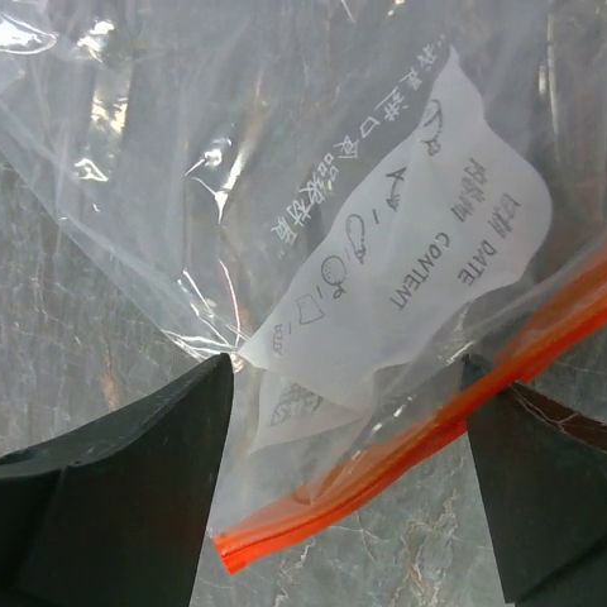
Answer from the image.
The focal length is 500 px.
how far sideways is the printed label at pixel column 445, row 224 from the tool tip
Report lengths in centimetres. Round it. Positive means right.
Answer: 3
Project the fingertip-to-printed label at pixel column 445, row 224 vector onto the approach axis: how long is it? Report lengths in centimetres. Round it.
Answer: 3
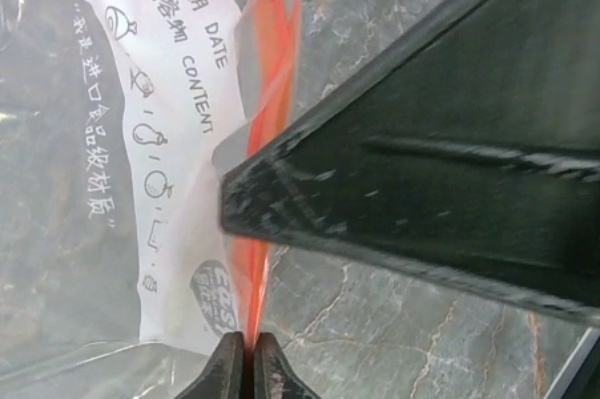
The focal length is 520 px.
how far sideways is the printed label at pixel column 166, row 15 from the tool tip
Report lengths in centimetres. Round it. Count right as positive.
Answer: -5
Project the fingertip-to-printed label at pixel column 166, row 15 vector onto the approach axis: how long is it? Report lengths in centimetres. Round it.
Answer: 22
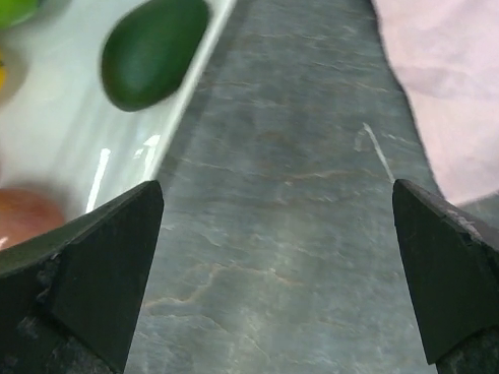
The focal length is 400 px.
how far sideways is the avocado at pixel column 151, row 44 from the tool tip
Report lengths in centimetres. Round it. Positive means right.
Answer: -8
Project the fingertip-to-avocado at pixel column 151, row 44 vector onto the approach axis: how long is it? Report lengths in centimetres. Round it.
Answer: 13
